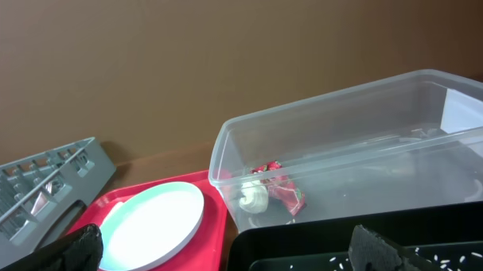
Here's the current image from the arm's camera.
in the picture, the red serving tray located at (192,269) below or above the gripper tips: below
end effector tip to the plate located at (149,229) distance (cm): 35.2
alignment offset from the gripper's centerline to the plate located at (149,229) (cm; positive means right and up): (-12.2, -22.4)
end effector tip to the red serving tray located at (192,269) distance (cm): 25.5
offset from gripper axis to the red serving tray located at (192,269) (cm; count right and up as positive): (-4.2, -20.1)
